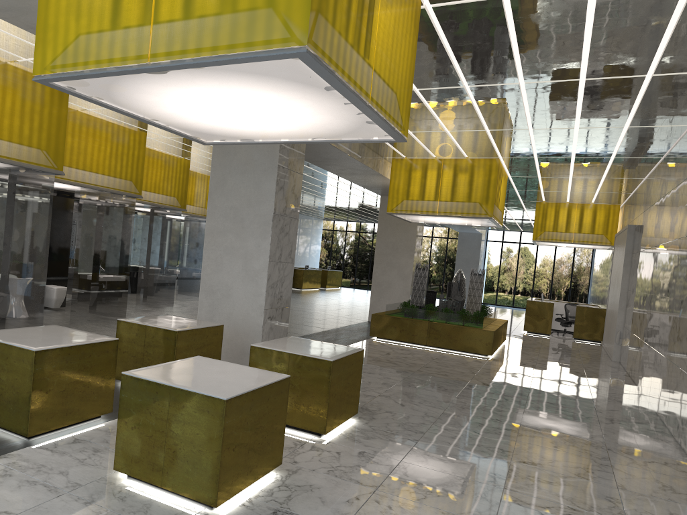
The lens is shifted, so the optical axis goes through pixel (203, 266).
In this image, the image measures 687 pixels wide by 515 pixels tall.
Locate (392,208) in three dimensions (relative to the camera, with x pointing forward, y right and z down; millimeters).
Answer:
(18279, 6001, -1853)

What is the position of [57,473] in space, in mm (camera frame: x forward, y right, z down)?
(6106, -1576, 2214)

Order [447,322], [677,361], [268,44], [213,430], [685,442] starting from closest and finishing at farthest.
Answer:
[268,44] < [213,430] < [685,442] < [677,361] < [447,322]

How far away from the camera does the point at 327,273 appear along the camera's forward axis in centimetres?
4588

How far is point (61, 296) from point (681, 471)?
1554cm

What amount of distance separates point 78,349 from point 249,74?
13.5 feet

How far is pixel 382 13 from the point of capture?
5912 mm

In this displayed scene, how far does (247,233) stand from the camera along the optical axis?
1212 centimetres

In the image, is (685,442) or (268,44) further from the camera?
(685,442)

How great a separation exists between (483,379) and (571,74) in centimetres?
729

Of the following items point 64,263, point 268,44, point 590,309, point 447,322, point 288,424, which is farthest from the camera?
point 590,309

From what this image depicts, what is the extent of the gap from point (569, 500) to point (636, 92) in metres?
7.30

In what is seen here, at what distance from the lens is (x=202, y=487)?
18.1 feet

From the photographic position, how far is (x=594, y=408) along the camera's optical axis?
38.5ft

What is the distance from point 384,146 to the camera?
16517mm

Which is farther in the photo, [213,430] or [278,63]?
[213,430]

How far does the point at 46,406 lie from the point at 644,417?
11.5 meters

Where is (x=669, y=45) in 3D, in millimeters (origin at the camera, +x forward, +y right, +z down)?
(7865, 6406, -3027)

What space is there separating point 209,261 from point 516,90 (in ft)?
22.1

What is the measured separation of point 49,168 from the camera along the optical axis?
41.4ft

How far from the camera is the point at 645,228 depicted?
16.5 metres

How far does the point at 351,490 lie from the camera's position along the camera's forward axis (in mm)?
6393

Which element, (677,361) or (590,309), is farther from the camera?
(590,309)
